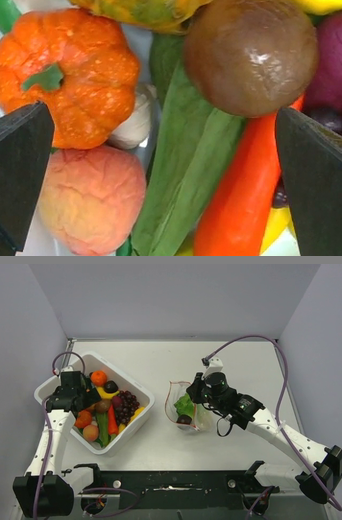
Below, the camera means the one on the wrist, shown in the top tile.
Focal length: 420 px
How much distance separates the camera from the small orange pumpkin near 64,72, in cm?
21.1 cm
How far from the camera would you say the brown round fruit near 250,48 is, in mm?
217 mm
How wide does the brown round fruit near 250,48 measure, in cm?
7.2 cm
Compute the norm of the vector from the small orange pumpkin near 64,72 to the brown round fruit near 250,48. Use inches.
3.8 in
